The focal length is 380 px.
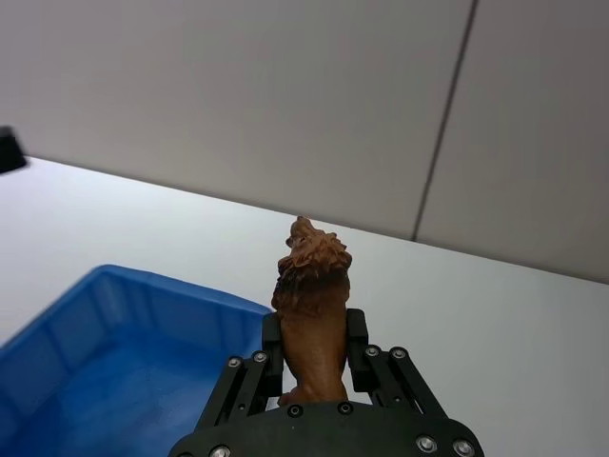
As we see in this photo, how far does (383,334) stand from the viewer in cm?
38.9

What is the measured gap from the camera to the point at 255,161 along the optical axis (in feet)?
1.794

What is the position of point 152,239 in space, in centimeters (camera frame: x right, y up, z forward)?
(-20.0, -1.4, 50.1)

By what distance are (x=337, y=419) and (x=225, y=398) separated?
4.1cm

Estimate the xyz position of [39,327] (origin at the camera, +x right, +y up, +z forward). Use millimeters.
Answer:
(-206, -77, 290)

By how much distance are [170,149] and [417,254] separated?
0.403 meters

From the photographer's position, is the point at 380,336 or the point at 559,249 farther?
the point at 559,249

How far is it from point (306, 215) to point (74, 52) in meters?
0.417

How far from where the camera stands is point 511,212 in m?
0.461

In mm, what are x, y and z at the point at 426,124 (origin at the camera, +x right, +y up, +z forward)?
(146, 123, 438)

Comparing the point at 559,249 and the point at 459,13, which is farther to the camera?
the point at 559,249

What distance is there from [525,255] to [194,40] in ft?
1.676

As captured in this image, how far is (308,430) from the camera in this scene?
0.104 metres

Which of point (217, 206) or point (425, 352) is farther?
point (217, 206)

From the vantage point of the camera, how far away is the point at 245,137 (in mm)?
531

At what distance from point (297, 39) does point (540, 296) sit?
0.419 meters

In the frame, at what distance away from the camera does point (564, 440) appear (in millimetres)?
307

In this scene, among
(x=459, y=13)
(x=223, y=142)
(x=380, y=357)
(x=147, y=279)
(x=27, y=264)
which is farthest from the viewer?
(x=223, y=142)

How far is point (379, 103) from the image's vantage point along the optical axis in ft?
1.457

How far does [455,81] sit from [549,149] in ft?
0.422

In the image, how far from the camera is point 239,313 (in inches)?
12.36

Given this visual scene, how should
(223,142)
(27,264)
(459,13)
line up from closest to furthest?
1. (459,13)
2. (27,264)
3. (223,142)

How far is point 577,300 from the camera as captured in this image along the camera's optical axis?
1.443ft
